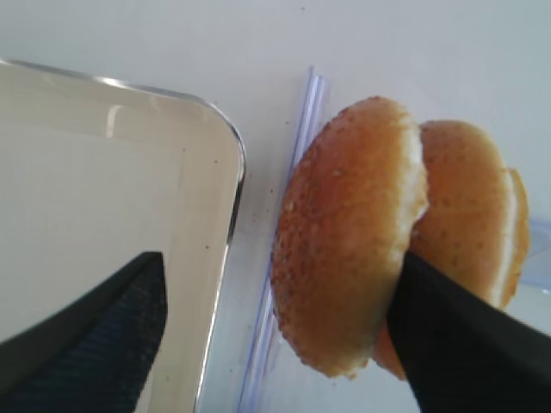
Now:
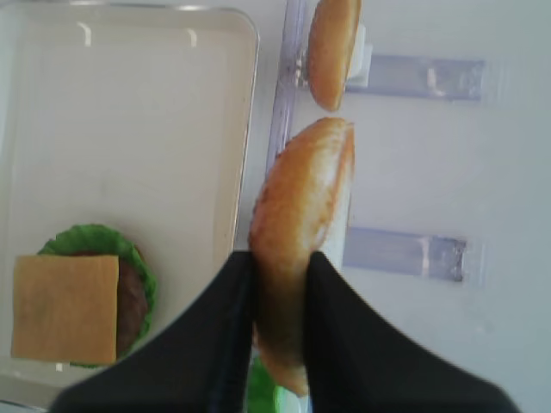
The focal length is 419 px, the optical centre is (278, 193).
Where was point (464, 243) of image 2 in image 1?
out of view
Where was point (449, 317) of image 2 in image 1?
out of view
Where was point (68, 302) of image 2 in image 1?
out of view
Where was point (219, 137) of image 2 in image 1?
hidden
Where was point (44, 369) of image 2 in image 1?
out of view
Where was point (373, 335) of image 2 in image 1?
on the gripper
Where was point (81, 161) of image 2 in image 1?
out of view
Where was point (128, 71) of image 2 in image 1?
out of view
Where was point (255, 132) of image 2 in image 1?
[222, 306]
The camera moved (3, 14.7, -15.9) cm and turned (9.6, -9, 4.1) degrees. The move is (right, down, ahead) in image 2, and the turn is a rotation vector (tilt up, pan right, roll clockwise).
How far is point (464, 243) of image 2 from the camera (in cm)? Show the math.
In image 1: out of view, so can't triangulate
Depth by eye ≈ 33.9 cm
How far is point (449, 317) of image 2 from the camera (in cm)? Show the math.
In image 1: out of view, so can't triangulate
Depth by eye ≈ 33.9 cm
